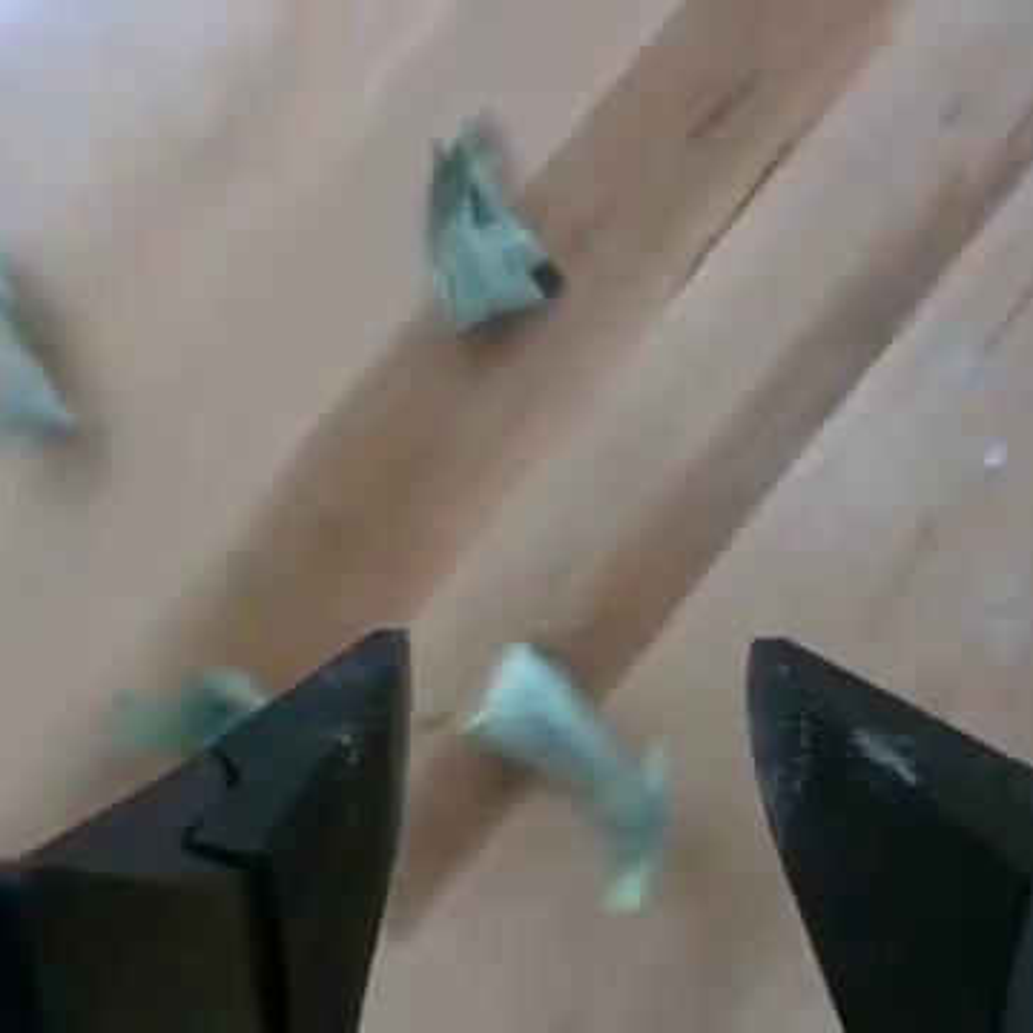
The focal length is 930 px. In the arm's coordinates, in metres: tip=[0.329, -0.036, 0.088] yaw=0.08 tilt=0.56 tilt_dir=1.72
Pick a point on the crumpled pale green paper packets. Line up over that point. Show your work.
Crumpled pale green paper packets: pixel (575, 758)
Going straight down, the gripper lands at: (579, 706)
Error right in the image ≈ -0.002 m
Error up in the image ≈ -0.011 m
Image right, in the arm's axes = (cos(yaw), sin(yaw)) = (cos(0.08), sin(0.08)) = (0.997, 0.080)
Image up, in the arm's axes = (-sin(yaw), cos(yaw)) = (-0.080, 0.997)
Move = error right × image right + error up × image up = -0.002 × (0.997, 0.080) + (-0.011) × (-0.080, 0.997) = (-0.001, -0.011) m
Target = tip + move = (0.329, -0.036) + (-0.001, -0.011) = (0.328, -0.047) m
Distance to move = √((-0.001)² + (-0.011)²) = 0.011 m
Lined up before the move (within 0.02 m)? 0.011 < 0.02, so yes
